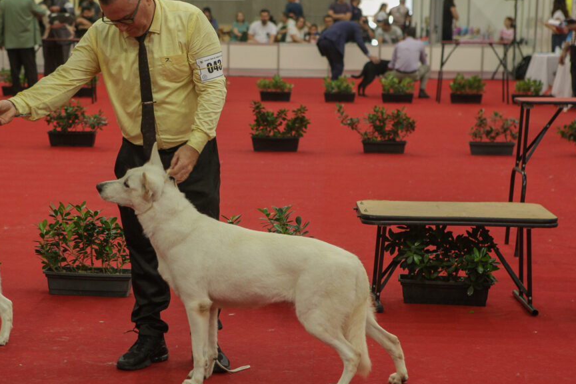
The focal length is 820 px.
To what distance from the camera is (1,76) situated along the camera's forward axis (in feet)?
56.9

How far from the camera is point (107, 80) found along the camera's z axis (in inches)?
154

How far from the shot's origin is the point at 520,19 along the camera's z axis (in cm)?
2547

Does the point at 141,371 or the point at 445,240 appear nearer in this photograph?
the point at 141,371

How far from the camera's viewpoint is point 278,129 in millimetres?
11169

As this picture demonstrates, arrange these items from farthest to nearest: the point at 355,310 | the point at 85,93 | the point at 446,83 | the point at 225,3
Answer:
the point at 225,3
the point at 446,83
the point at 85,93
the point at 355,310

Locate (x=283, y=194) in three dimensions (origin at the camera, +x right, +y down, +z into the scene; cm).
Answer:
(-4, 2, 829)

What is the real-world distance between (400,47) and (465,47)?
20.5ft

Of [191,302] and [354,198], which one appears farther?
[354,198]

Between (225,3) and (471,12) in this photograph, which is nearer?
(471,12)

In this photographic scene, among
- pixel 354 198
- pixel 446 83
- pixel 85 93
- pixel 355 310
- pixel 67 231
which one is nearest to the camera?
pixel 355 310

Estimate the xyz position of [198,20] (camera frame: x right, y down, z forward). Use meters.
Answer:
(-0.41, -0.79, 3.79)

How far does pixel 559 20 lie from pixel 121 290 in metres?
14.1

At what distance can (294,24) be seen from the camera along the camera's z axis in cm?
2613

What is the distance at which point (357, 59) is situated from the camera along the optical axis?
23.5 m

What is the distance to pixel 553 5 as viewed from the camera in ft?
68.2

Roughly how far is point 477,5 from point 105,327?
24088 millimetres

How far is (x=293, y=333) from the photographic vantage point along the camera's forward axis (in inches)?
177

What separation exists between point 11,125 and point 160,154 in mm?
10050

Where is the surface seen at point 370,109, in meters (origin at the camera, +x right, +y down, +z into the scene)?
(1.63, -1.65, 16.41)

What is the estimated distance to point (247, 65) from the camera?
24.0 meters

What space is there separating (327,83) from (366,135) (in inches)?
258

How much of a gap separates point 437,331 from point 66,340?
2.02 m
